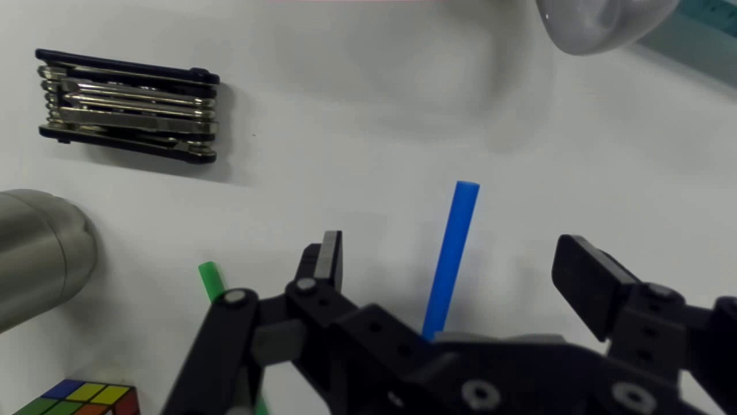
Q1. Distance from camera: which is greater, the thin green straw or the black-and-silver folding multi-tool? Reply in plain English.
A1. The thin green straw is deeper.

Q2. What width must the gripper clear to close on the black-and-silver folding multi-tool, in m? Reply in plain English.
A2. Looks like 0.041 metres.

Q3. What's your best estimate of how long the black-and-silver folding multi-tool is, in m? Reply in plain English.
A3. I'd say 0.084 metres.

